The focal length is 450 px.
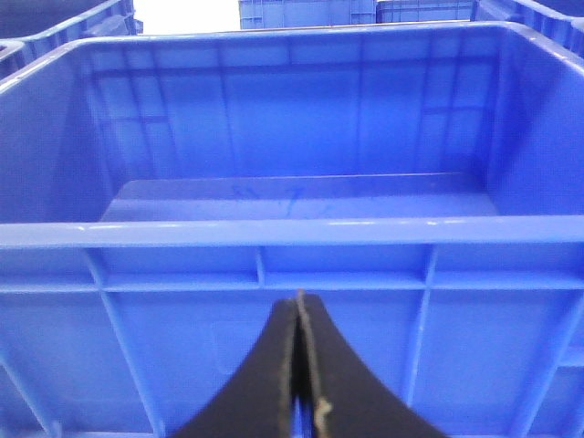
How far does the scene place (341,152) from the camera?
495 mm

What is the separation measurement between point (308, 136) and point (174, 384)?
0.31m

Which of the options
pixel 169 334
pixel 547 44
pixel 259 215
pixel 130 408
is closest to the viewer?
pixel 169 334

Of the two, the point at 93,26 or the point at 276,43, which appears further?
the point at 93,26

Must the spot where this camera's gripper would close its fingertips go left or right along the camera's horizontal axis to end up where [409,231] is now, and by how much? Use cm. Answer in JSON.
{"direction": "right", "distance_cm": 4.2}

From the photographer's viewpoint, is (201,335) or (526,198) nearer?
(201,335)

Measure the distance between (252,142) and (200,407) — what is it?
0.30 meters

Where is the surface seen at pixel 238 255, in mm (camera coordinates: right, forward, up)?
(-21, 182, -19)

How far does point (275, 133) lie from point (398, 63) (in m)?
0.14

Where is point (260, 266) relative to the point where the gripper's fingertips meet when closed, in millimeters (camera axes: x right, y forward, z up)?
(-15, 66, 8)

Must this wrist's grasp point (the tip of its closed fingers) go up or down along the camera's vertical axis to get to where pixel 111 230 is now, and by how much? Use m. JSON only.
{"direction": "up", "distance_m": 0.023}

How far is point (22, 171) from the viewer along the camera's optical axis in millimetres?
347

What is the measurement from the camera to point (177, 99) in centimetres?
46.8

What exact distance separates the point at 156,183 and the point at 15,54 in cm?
18.2

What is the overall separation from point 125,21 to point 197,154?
1.058 feet

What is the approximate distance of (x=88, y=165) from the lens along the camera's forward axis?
17.59 inches

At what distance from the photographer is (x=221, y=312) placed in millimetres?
206

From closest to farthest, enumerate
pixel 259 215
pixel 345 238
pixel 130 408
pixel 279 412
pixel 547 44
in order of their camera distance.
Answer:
pixel 279 412
pixel 345 238
pixel 130 408
pixel 547 44
pixel 259 215

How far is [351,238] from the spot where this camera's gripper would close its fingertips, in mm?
61

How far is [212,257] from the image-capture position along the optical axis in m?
0.18

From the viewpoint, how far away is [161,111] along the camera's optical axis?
0.48m

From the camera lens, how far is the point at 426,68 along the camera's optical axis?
44.1cm

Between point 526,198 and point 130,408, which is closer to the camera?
point 130,408

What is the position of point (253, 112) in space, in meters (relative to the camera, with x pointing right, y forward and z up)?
(-0.038, 0.473, 0.101)

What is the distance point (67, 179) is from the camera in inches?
16.14

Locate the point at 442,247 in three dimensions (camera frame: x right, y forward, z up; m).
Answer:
(0.059, 0.174, -0.015)

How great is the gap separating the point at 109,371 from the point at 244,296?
9.2 centimetres
